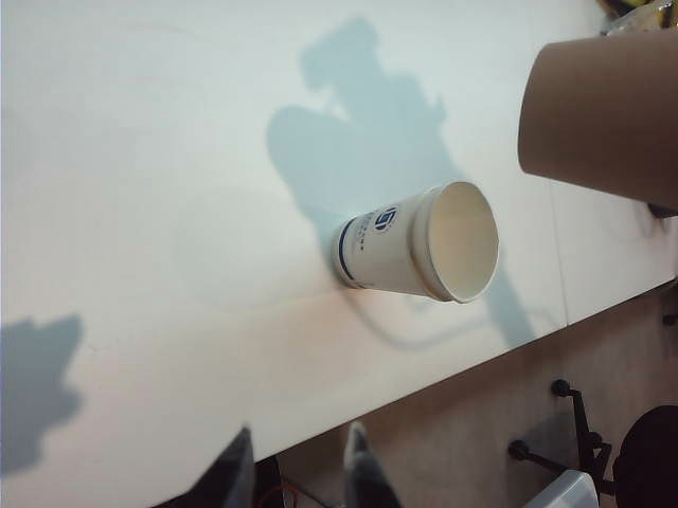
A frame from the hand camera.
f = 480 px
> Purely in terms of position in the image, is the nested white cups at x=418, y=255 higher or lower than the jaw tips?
higher
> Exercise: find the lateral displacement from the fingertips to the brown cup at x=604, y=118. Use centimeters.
9.8 centimeters to the right
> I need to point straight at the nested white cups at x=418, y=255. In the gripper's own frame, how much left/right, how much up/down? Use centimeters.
4.9 centimeters to the right; 5.7 centimeters down
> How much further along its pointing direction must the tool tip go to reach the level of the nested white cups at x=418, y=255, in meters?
0.182 meters
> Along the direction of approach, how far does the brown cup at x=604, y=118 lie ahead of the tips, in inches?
4.2 inches
